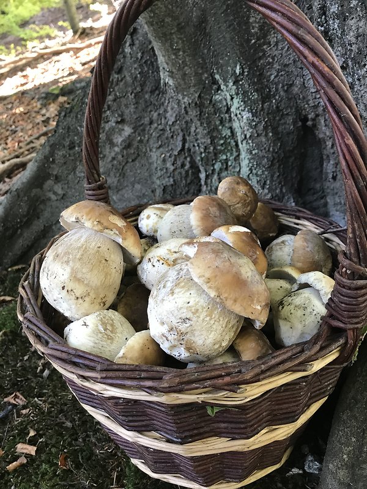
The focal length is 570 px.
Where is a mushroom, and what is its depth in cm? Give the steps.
Position in the image: (189, 318)
Edge pixels: (156, 281), (221, 352)
Apparent size = sqrt((221 - 156)**2 + (352 - 281)**2) = 96 px
Actual size ~ 9.2 cm
Depth = focal length * actual size / apparent size = 570 * 9.2 / 96 = 54.6 cm
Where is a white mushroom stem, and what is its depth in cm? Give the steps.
Position in the image: (100, 334)
Edge pixels: (64, 335), (134, 331)
Apparent size = sqrt((134 - 64)**2 + (335 - 331)**2) = 70 px
Actual size ~ 7.3 cm
Depth = focal length * actual size / apparent size = 570 * 7.3 / 70 = 59.4 cm
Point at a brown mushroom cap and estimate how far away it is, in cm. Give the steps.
Position in the image: (229, 279)
Edge pixels: (183, 243), (268, 315)
Apparent size = sqrt((268 - 183)**2 + (315 - 243)**2) = 111 px
Actual size ~ 10.3 cm
Depth = focal length * actual size / apparent size = 570 * 10.3 / 111 = 52.9 cm
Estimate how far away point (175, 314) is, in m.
0.544
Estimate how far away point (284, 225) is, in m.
0.779
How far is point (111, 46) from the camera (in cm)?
63.7
